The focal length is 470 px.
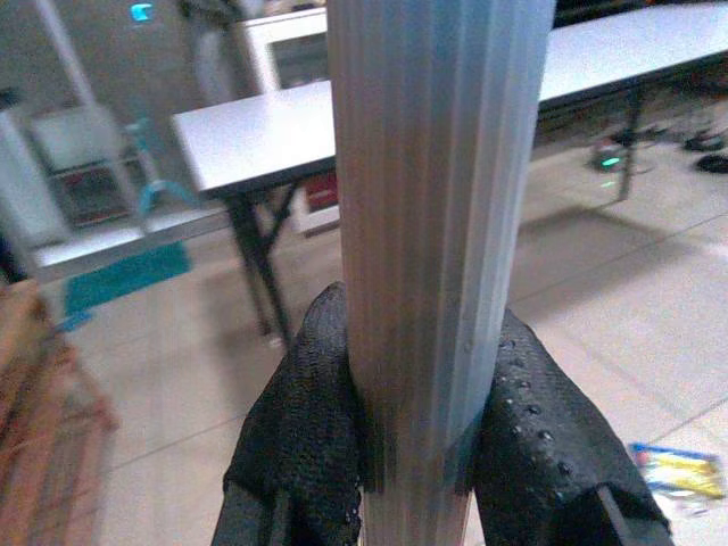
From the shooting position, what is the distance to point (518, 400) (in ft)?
0.211

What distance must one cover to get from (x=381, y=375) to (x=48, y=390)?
1.170 m

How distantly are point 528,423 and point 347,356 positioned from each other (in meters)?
0.027

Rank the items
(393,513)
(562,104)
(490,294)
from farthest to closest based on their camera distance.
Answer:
1. (562,104)
2. (393,513)
3. (490,294)

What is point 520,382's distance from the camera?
6.7cm

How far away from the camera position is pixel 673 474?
88.2 cm

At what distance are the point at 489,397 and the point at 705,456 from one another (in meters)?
1.129

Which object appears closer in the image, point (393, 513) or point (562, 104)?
point (393, 513)

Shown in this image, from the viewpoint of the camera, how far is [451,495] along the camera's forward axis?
74 mm

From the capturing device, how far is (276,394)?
0.217 feet

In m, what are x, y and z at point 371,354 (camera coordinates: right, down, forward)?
(0.001, 0.011, 0.061)

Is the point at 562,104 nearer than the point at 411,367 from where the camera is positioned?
No

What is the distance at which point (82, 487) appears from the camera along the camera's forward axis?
1030mm

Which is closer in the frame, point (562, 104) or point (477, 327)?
point (477, 327)

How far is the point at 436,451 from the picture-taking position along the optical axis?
2.62 inches

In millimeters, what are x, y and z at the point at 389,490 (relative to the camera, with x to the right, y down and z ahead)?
(4, 36, 75)

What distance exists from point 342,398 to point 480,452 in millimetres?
23

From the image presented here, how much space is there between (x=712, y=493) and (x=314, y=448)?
1.102 meters

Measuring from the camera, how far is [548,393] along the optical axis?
6.5cm

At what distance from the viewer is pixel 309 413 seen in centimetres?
6.2

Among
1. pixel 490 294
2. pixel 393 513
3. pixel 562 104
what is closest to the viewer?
pixel 490 294

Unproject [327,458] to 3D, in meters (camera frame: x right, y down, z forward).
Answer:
(-0.005, 0.024, 0.058)

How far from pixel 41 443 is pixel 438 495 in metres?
1.071
